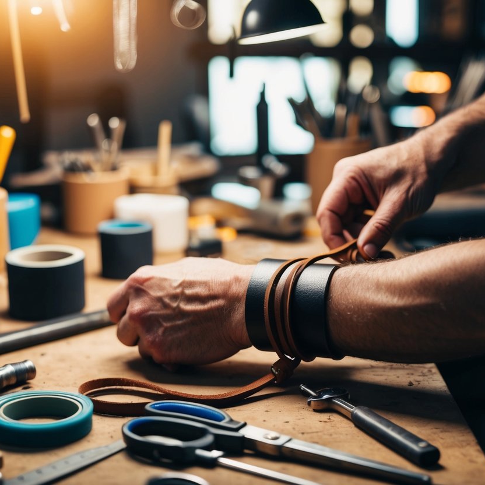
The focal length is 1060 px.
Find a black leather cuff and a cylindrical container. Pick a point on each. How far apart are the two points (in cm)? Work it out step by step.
Black leather cuff: pixel (298, 308), depth ≈ 102.4 cm
Cylindrical container: pixel (45, 281), depth ≈ 119.3 cm
Gap in the image plane ≈ 28.3 cm
Depth gap = 119.3 - 102.4 = 16.9 cm
Total distance = √(gap in the image plane² + depth gap²) = √(28.3² + 16.9²) = 33.0 cm
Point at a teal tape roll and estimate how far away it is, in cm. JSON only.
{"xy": [37, 408], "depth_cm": 96.3}
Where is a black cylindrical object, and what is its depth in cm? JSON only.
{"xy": [32, 335], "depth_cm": 113.3}
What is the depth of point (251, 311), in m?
1.038
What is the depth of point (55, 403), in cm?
96.2
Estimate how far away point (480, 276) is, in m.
0.948
